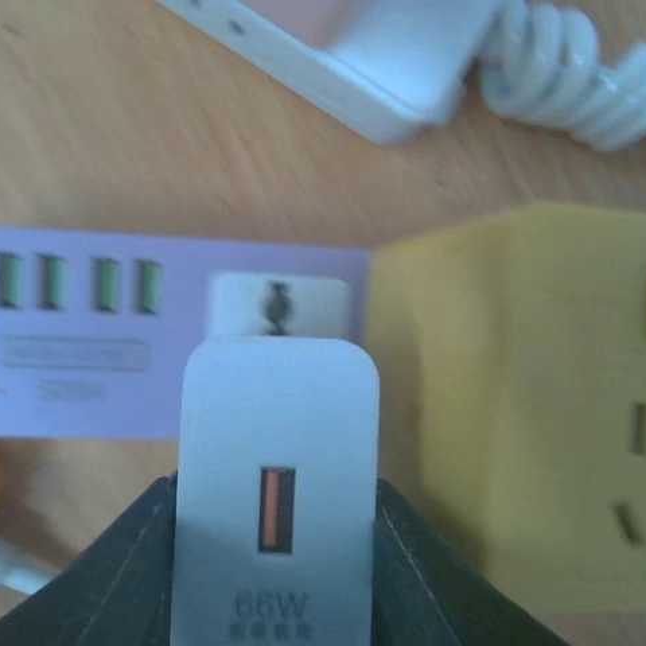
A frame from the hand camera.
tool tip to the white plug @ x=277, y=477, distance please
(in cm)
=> 2.0 cm.
